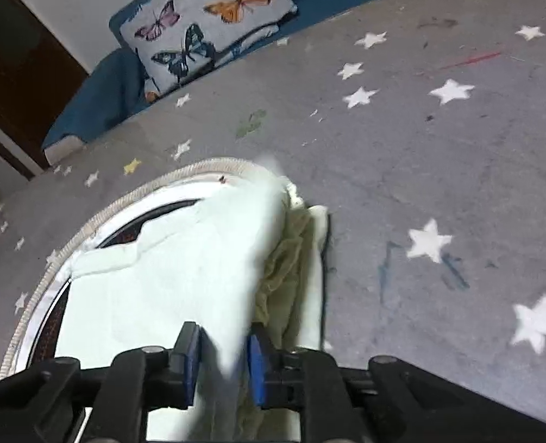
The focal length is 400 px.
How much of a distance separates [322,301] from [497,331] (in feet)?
0.278

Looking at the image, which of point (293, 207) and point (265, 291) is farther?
point (293, 207)

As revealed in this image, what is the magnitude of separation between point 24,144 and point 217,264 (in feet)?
9.181

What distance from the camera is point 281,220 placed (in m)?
0.170

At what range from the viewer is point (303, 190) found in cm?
25.1

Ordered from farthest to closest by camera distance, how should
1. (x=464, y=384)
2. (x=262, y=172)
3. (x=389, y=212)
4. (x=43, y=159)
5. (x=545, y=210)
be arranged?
1. (x=43, y=159)
2. (x=262, y=172)
3. (x=389, y=212)
4. (x=545, y=210)
5. (x=464, y=384)

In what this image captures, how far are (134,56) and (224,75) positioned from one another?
4.959ft

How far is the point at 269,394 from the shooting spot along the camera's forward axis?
0.295 feet

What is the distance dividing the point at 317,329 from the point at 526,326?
0.094 m

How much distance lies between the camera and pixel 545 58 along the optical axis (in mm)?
215

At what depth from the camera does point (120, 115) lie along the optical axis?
1.535 meters

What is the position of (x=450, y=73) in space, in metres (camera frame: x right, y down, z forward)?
(0.128, -0.103, 0.253)

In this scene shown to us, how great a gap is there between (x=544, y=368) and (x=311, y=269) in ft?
0.403

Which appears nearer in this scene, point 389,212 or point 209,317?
point 209,317

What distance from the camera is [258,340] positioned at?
4.67 inches

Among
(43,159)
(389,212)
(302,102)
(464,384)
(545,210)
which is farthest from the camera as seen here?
(43,159)

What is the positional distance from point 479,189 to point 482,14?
200mm

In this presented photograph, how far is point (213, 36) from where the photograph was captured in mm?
1349

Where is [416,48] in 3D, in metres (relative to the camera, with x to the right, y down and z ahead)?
(0.120, -0.139, 0.293)

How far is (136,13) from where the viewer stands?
147.1 cm

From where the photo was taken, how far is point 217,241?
173mm

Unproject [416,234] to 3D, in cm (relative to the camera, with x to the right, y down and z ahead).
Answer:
(7.1, 0.6, 19.1)

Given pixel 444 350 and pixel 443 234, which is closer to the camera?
pixel 444 350
